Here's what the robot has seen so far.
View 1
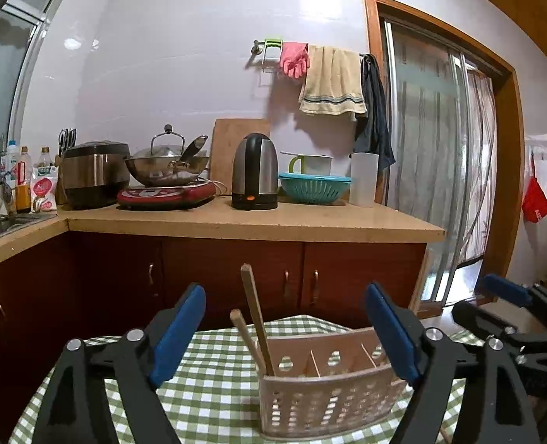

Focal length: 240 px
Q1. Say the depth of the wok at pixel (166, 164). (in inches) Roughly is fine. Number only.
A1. 27

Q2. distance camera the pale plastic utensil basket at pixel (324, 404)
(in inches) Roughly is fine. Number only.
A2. 7

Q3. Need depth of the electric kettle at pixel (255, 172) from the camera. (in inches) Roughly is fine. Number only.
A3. 27

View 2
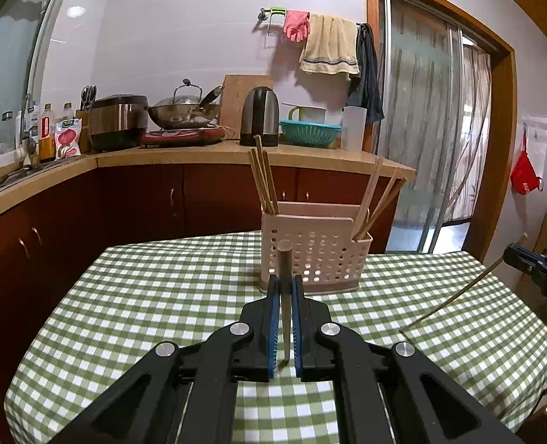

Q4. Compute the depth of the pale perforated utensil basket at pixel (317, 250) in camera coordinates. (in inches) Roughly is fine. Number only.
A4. 14

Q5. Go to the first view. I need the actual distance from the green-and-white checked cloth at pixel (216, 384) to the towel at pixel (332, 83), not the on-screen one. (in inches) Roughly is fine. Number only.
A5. 45

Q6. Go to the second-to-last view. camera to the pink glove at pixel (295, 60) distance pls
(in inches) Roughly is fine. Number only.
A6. 34

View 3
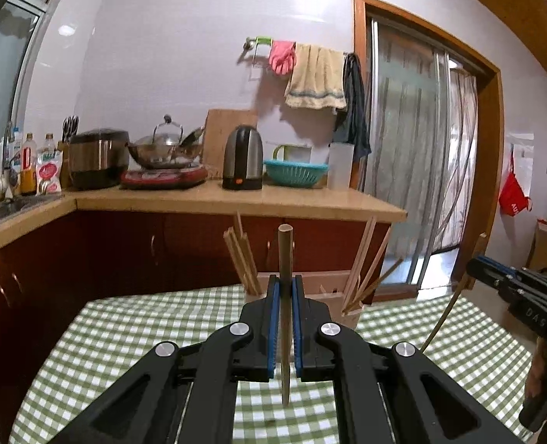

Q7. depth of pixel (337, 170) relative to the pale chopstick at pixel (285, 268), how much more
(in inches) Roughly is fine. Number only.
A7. 36

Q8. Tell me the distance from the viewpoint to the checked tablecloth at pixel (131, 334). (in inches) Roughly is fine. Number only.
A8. 14

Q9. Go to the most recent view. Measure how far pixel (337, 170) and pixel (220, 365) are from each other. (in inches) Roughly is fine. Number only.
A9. 41

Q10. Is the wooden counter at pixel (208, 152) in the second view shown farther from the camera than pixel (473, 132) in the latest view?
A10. No.

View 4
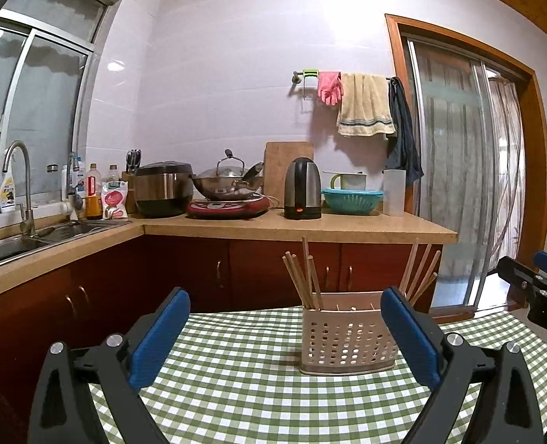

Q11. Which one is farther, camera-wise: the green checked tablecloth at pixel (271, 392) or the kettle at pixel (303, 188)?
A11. kettle

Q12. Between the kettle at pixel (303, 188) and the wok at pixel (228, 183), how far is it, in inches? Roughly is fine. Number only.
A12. 12

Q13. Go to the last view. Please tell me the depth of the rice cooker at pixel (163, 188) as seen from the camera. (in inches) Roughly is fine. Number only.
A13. 37

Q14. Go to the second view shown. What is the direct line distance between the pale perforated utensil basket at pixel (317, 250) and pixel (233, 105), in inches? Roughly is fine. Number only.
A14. 40

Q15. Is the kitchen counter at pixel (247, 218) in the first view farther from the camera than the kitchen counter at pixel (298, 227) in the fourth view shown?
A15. No.

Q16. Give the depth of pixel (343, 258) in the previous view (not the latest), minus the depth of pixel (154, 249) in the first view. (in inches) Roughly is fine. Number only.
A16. 7

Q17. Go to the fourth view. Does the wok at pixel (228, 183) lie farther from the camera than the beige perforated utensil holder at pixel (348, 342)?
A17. Yes.

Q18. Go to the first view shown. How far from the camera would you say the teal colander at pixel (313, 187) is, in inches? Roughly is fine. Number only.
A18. 33

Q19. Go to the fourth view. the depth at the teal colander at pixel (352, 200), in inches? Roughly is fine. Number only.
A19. 38

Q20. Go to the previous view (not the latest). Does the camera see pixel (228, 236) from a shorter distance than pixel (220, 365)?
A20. No.

